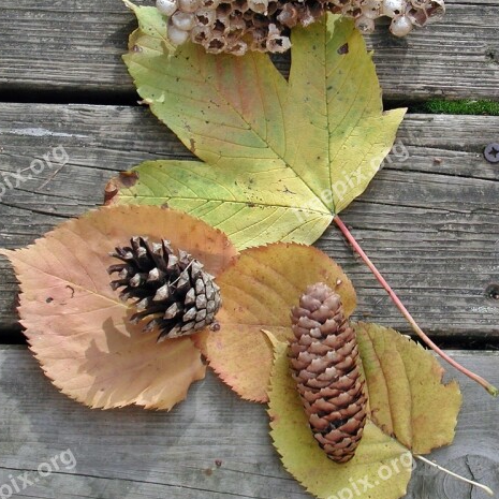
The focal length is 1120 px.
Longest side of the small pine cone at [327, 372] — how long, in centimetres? 7.6
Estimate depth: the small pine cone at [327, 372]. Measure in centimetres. 46.8
